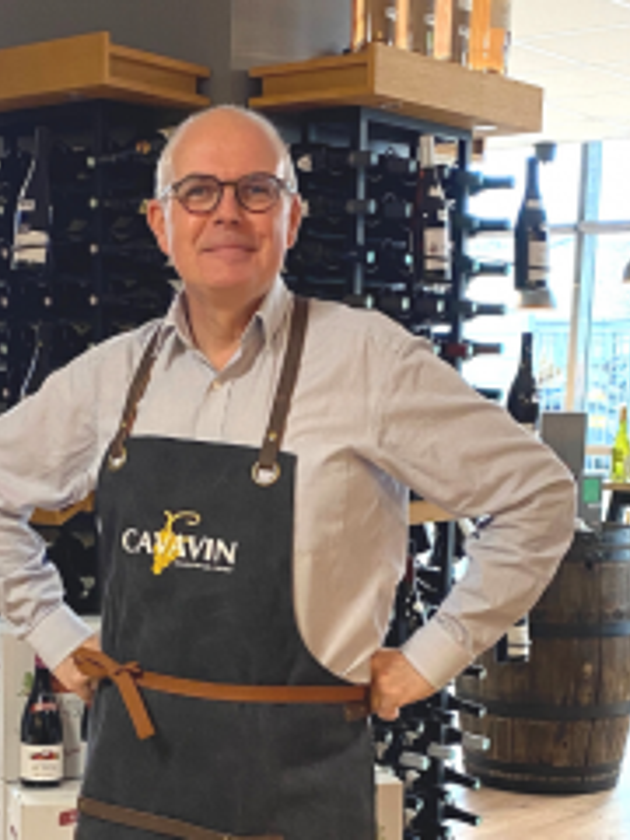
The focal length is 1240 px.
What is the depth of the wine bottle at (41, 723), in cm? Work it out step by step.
Endpoints: (40, 661), (39, 786)
Physical size ≈ 24.3 cm
Apparent size = √((40 − 39)² + (786 − 661)²) = 125 px
Distance = focal length × physical size / apparent size = 1240 × 24.3 / 125 = 241.1 cm
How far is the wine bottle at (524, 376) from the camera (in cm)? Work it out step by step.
Endpoints: (523, 332), (523, 424)
Physical size ≈ 26.2 cm
Apparent size = 424 − 332 = 92 px
Distance = focal length × physical size / apparent size = 1240 × 26.2 / 92 = 353.1 cm
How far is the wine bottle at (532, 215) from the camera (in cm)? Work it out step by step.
Endpoints: (530, 157), (530, 292)
Physical size ≈ 35.1 cm
Apparent size = 292 − 157 = 135 px
Distance = focal length × physical size / apparent size = 1240 × 35.1 / 135 = 322.4 cm
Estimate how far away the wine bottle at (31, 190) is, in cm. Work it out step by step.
Endpoints: (38, 126), (29, 266)
Physical size ≈ 29.6 cm
Apparent size = √((38 − 29)² + (266 − 126)²) = 140 px
Distance = focal length × physical size / apparent size = 1240 × 29.6 / 140 = 262.2 cm
